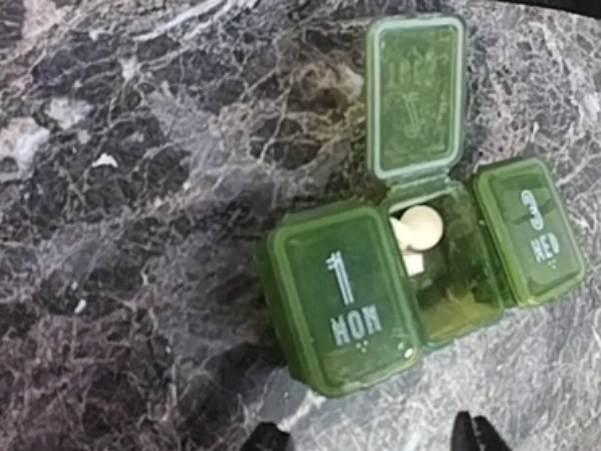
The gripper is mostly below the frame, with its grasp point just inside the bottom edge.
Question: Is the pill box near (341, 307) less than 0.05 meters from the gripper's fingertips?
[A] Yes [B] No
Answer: [A]

